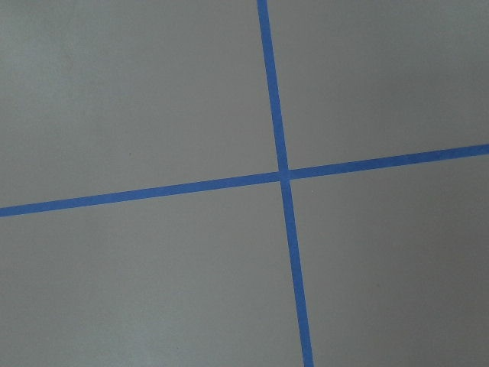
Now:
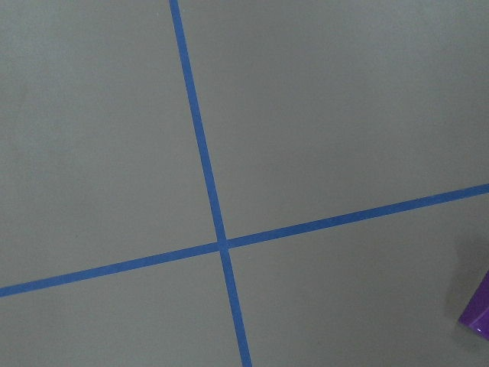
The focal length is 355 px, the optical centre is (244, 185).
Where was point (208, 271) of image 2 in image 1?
[266, 201]
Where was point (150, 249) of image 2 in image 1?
[207, 173]
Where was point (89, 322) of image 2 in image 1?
[140, 242]
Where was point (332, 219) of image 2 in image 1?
[408, 157]
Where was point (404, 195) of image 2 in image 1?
out of view
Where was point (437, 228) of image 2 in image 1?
out of view
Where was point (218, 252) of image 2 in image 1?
[278, 182]
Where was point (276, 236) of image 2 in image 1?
[344, 170]
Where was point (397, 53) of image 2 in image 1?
out of view
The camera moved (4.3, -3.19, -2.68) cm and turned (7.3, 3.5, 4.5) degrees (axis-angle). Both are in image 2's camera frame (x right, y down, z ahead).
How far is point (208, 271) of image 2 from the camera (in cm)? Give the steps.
In image 1: (266, 201)
Lens distortion: small
With the camera's turn undone = (266, 201) rotated by (-7.3, -3.5, -4.5) degrees = (247, 246)
Disparity in x = 247 - 208 = 39 px
Pixels from centre = 247 - 244 = 3 px
Depth = (focal length * move right - pixels from centre * move ahead) / disparity = (355 * 4.3 - 3 * (-2.68)) / 39 = (1526.5 - (-8.04)) / 39 = 1534.54 / 39 = 39.3 cm
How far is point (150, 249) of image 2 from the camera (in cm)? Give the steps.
In image 1: (207, 173)
Lens distortion: small
With the camera's turn undone = (207, 173) rotated by (-7.3, -3.5, -4.5) degrees = (186, 222)
Disparity in x = 186 - 150 = 36 px
Pixels from centre = 186 - 244 = -58 px
Depth = (focal length * move right - pixels from centre * move ahead) / disparity = (355 * 4.3 - (-58) * (-2.68)) / 36 = (1526.5 - 155.44) / 36 = 1371.06 / 36 = 38.1 cm
